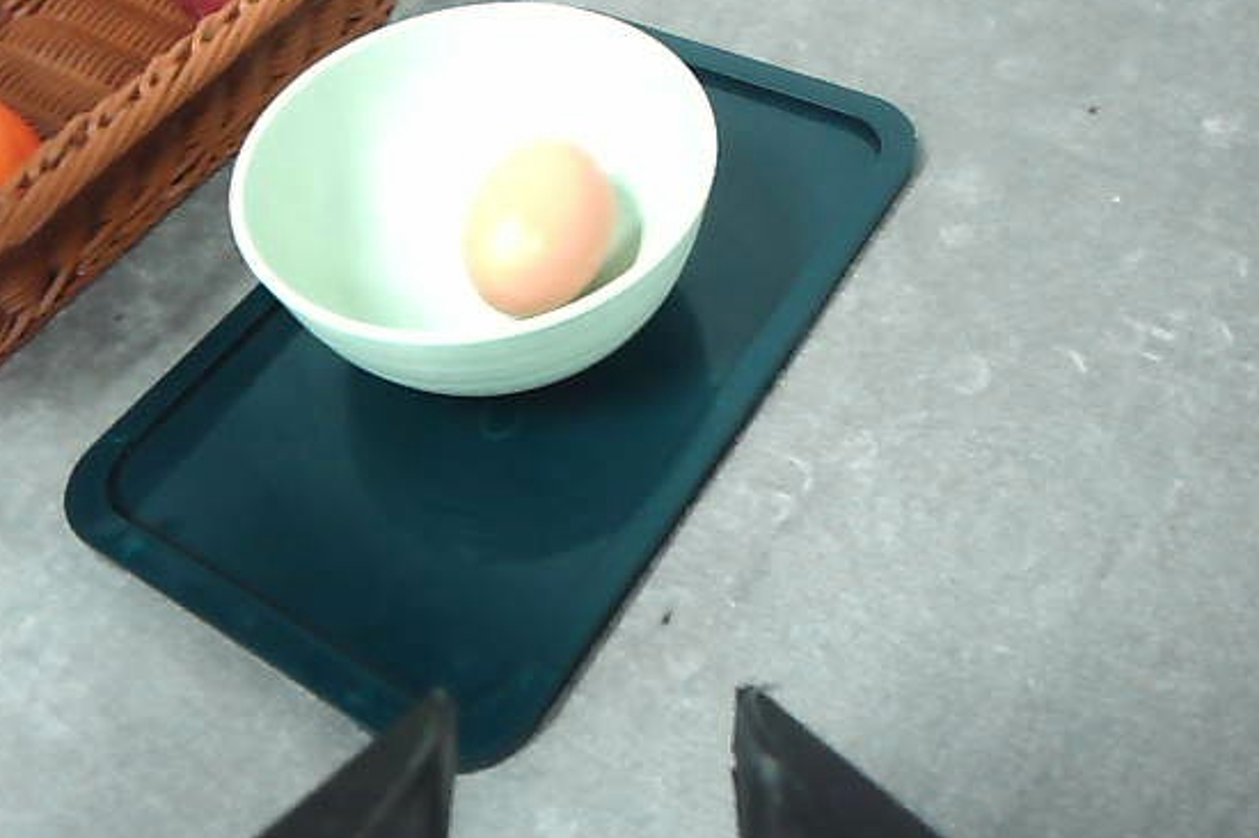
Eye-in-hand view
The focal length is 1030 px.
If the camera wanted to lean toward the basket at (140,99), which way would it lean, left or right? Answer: Left.
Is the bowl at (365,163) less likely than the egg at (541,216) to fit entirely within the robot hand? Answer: Yes.
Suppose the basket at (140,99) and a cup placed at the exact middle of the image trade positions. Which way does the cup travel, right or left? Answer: Left.
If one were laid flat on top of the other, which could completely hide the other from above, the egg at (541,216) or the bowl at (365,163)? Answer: The bowl.
